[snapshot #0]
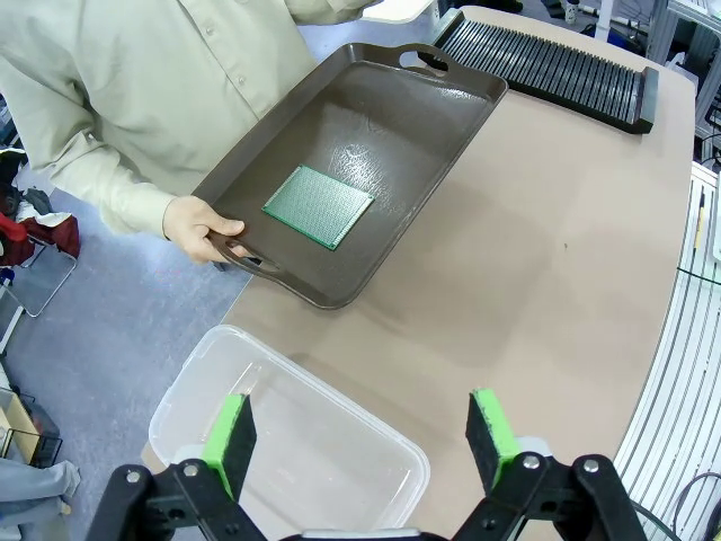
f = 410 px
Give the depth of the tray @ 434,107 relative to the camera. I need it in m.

Depth: 0.496 m.

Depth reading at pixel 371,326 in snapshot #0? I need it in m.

Estimated at 0.561 m.

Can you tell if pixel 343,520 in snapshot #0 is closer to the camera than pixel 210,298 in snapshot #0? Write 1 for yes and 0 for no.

1

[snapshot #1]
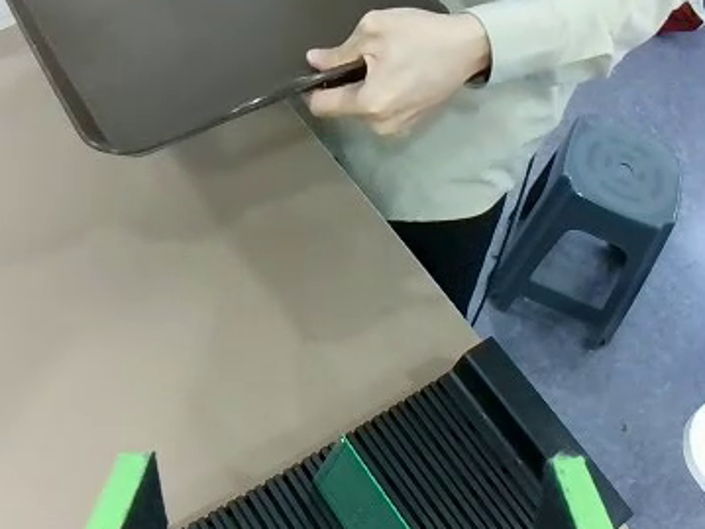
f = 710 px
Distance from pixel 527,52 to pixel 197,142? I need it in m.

Estimated: 0.353 m.

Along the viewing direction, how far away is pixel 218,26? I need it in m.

That's 0.537 m.

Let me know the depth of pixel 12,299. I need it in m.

Depth: 0.566 m.

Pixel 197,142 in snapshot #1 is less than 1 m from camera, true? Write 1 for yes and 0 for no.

1

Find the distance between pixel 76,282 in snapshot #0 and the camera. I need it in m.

I'd say 1.901 m.

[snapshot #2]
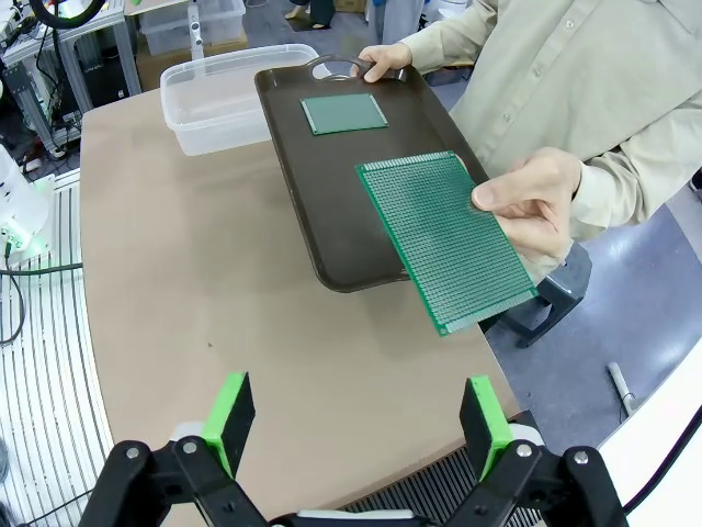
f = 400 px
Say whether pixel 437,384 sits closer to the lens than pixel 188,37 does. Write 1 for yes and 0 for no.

1

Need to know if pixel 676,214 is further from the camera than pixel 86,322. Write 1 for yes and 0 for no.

1

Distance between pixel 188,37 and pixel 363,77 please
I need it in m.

About 1.507 m apart.

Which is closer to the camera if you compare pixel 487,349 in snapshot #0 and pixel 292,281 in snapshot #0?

It's pixel 292,281 in snapshot #0.

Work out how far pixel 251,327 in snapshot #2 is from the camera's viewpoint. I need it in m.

About 0.563 m.

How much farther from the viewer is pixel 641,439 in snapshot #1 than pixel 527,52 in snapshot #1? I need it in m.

Depth difference is 0.990 m.

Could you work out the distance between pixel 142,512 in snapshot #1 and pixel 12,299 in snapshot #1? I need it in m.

approx 0.515 m

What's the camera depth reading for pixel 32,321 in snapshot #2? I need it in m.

0.614 m from the camera.

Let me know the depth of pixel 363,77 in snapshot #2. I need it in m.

I'd estimate 0.608 m.

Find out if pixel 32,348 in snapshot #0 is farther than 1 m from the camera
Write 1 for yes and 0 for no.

1

